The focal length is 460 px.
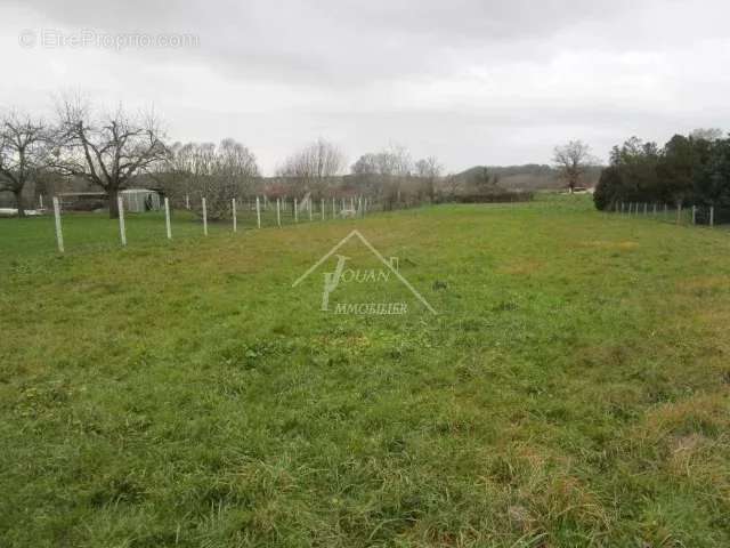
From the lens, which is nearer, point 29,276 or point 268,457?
point 268,457

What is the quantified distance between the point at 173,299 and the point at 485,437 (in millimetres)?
4281

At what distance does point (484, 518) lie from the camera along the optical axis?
1940 mm

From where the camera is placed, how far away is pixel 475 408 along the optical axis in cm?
288

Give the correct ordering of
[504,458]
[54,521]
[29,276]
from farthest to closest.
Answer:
[29,276] → [504,458] → [54,521]

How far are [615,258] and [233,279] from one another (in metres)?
7.03

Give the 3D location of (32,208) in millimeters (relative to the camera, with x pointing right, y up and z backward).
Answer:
(-26065, 5141, -35906)

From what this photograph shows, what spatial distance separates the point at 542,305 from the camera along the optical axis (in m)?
5.29

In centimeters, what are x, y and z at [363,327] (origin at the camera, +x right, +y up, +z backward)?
(-2, -53, -460)

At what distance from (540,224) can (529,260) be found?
10182 mm

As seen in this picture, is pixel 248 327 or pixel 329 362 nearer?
pixel 329 362

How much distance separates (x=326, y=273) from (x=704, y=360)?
5048 millimetres

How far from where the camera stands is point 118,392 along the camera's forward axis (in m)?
3.08

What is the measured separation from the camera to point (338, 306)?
5.43m

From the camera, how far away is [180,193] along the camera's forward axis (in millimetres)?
24531

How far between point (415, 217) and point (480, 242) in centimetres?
1150

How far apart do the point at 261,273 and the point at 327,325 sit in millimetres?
2996

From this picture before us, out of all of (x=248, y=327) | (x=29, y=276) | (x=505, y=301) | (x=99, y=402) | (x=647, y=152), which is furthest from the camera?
(x=647, y=152)

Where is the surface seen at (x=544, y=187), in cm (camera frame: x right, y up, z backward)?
(2229, 1069, -5684)

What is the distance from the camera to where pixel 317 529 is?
1.88 meters

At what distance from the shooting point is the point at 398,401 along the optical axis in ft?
9.69

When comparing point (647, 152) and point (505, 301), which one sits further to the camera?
point (647, 152)

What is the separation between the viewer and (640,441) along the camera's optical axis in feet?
8.18
